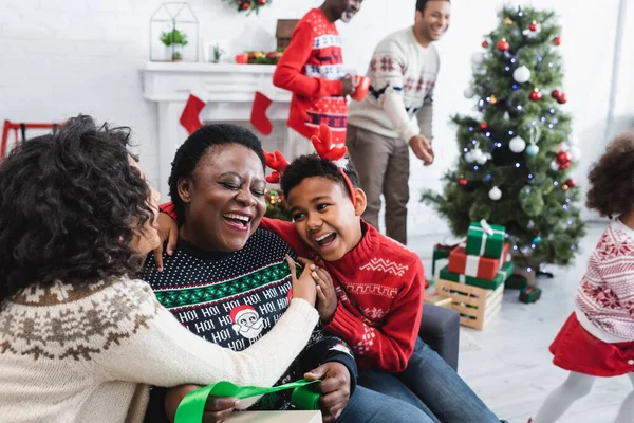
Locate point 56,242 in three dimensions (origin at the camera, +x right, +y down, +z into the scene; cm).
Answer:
(-40, 5, 94)

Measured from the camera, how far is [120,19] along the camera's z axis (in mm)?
3787

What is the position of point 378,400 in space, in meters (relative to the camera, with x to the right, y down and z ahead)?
(0.14, 0.43, 1.37)

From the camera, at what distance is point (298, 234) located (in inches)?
63.5

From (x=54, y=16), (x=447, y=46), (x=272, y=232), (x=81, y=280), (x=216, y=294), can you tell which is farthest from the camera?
(x=447, y=46)

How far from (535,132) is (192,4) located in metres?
2.29

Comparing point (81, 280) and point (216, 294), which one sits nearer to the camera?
point (81, 280)

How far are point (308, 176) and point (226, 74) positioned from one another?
253 centimetres

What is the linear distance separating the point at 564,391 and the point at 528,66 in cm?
199

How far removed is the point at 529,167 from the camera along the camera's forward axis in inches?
134

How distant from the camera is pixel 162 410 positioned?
3.76 ft

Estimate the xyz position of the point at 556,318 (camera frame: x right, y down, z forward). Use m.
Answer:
(1.28, 0.57, 3.25)

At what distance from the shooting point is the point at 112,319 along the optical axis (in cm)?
92

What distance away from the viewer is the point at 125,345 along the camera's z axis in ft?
3.04

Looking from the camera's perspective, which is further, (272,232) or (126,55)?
(126,55)

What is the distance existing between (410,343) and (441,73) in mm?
3527

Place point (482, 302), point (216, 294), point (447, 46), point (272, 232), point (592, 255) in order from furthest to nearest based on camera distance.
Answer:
point (447, 46)
point (482, 302)
point (592, 255)
point (272, 232)
point (216, 294)

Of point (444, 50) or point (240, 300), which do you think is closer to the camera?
point (240, 300)

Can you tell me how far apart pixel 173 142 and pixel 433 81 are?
1.68 meters

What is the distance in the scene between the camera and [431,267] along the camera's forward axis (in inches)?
155

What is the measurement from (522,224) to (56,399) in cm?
306

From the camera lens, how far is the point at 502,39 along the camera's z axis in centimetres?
341

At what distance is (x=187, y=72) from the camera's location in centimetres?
378
